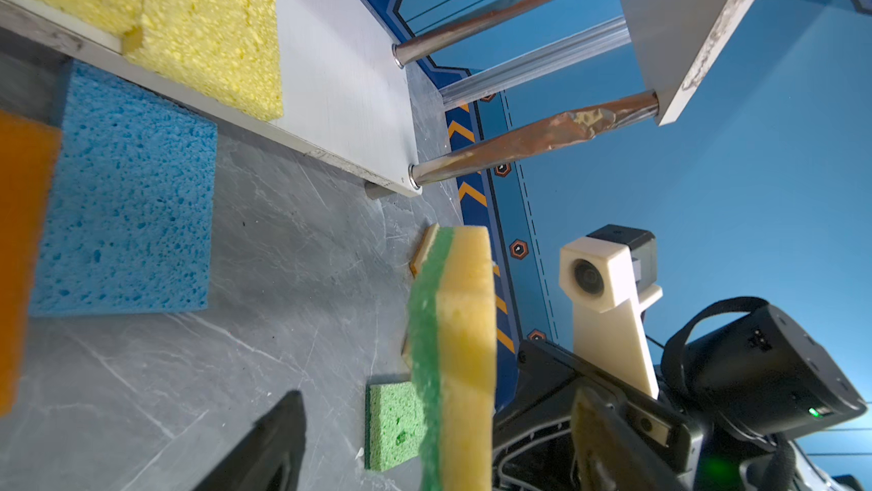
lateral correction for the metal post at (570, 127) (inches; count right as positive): 5.6
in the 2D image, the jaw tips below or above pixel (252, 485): above
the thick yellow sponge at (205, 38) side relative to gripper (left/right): left
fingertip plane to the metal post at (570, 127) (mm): 298
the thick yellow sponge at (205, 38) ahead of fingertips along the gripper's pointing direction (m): 0.134
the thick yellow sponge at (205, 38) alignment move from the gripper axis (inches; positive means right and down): -4.6, -3.3
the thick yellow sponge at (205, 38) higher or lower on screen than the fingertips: higher
